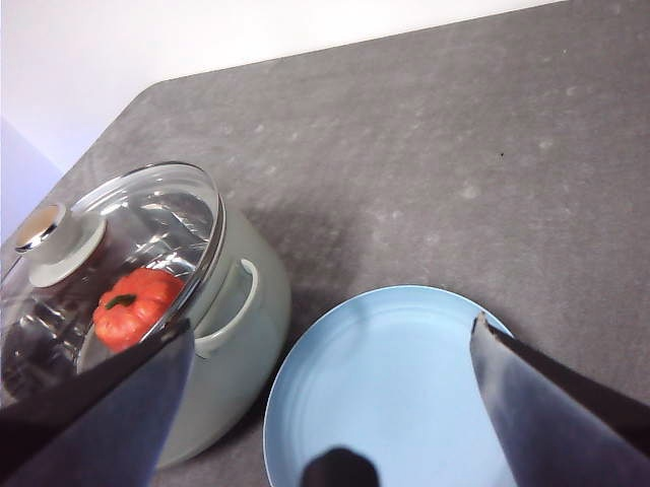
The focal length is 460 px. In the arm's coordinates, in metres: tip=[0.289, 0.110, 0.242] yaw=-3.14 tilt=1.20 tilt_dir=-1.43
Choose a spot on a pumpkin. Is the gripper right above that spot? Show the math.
Pumpkin: at (135, 307)
Going straight down, the gripper lands: below the picture
Offset right in the picture ≈ -0.213 m
Offset up in the picture ≈ 0.153 m
Picture right, in the arm's axes = (cos(yaw), sin(yaw)) = (cos(-3.14), sin(-3.14)) = (-1.000, -0.002)
Picture up, in the arm's axes = (-sin(yaw), cos(yaw)) = (0.002, -1.000)
Move = offset right * picture right + offset up * picture up = -0.213 * (-1.000, -0.002) + 0.153 * (0.002, -1.000) = (0.213, -0.153) m
Target = tip + move = (0.289, 0.110) + (0.213, -0.153) = (0.502, -0.043) m
Length of the move = sqrt(0.213^2 + (-0.153)^2) = 0.262 m
Lined up (within 0.02 m)? 0.262 >= 0.02, so no
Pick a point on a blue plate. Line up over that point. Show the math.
Blue plate: at (396, 385)
Going straight down, the gripper lands: below the picture
Offset right in the picture ≈ -0.024 m
Offset up in the picture ≈ 0.101 m
Picture right, in the arm's axes = (cos(yaw), sin(yaw)) = (cos(-3.14), sin(-3.14)) = (-1.000, -0.002)
Picture up, in the arm's axes = (-sin(yaw), cos(yaw)) = (0.002, -1.000)
Move = offset right * picture right + offset up * picture up = -0.024 * (-1.000, -0.002) + 0.101 * (0.002, -1.000) = (0.024, -0.101) m
Target = tip + move = (0.289, 0.110) + (0.024, -0.101) = (0.313, 0.009) m
Length of the move = sqrt(0.024^2 + (-0.101)^2) = 0.104 m
Lined up before moving (within 0.02 m)? 0.104 >= 0.02, so no
